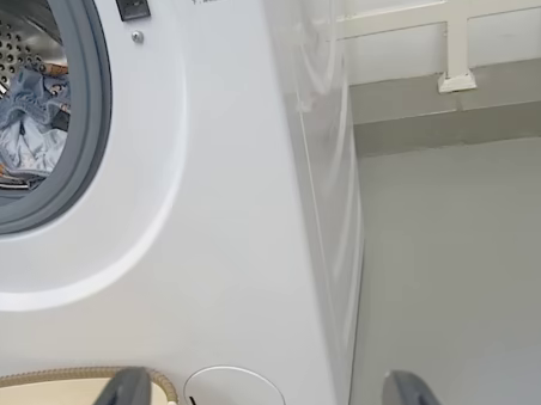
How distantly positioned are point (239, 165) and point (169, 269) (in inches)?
4.83

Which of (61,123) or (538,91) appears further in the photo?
(538,91)

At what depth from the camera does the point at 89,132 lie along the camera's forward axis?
47.5 centimetres

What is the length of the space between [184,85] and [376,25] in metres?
0.867

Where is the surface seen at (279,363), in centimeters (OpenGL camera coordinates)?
(0.9, -15.3, -54.8)

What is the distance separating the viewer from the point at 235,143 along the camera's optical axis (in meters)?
0.443

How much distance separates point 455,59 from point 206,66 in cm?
93.3

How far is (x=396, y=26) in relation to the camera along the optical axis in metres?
1.220

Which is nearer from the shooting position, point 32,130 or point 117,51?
point 117,51

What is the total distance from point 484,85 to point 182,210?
96.1 centimetres

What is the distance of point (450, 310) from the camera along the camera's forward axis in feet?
2.571

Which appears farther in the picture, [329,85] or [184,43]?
[329,85]

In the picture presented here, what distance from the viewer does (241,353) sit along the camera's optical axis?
1.796 feet

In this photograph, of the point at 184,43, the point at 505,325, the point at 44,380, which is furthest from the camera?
the point at 505,325

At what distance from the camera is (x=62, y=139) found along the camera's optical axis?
0.585 metres

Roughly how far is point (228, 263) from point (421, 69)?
93.2cm

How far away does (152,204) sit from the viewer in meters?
0.498

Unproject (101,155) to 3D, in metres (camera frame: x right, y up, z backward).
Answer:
(-0.139, 0.038, -0.491)

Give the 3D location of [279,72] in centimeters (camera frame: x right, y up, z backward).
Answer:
(0.6, 8.7, -41.9)

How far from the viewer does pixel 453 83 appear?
1.253m

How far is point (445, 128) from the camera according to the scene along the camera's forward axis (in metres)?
1.226

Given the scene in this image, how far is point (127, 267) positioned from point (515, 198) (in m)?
0.735

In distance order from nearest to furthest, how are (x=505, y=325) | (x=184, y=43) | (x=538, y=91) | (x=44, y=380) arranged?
1. (x=184, y=43)
2. (x=44, y=380)
3. (x=505, y=325)
4. (x=538, y=91)
